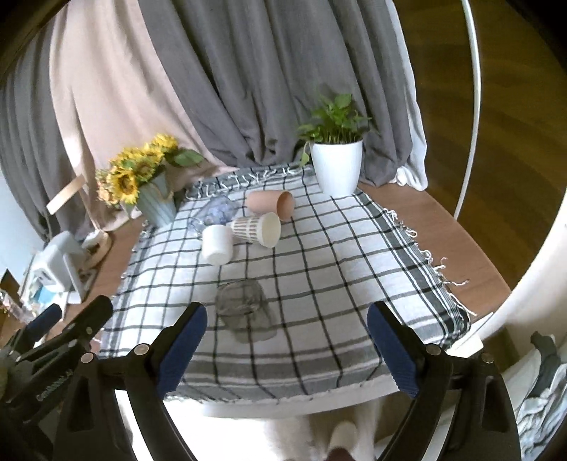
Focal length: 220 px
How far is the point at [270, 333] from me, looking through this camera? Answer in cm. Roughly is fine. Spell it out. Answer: thirty-two centimetres
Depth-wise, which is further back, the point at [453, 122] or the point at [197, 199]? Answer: the point at [197, 199]
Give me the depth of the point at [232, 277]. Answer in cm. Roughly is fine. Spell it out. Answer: forty-two centimetres
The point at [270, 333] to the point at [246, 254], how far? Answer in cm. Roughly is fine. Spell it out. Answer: nineteen centimetres
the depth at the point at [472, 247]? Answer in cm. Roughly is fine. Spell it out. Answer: thirty-six centimetres
